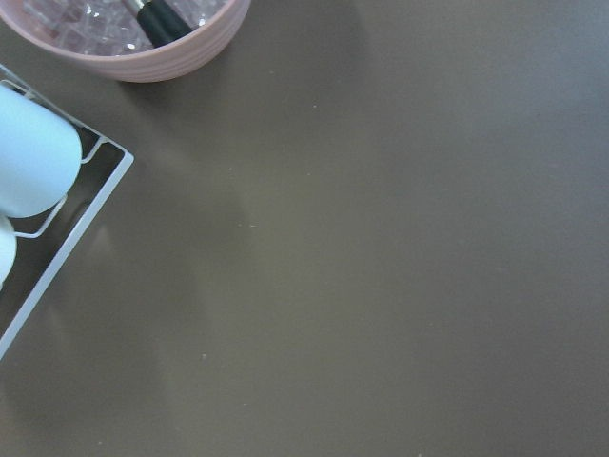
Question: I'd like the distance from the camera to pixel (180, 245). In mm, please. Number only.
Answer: 362

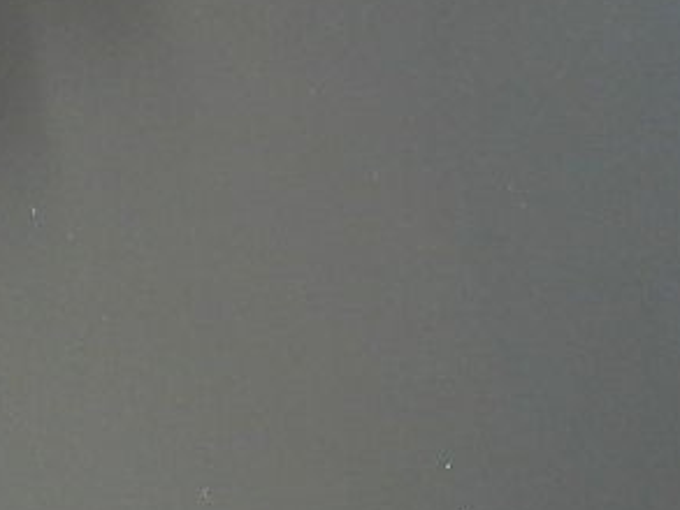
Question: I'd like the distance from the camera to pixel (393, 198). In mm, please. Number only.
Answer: 401

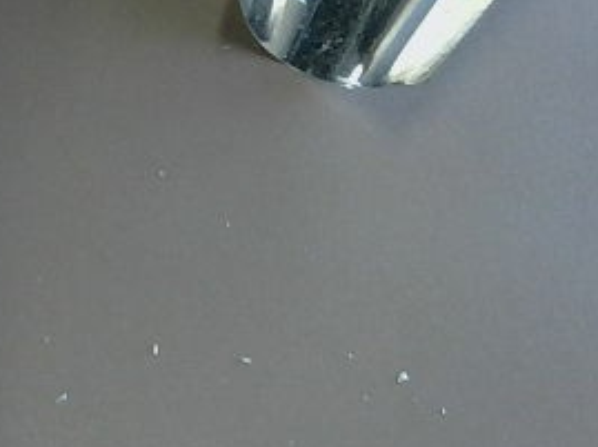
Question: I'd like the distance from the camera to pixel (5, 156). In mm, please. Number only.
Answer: 313

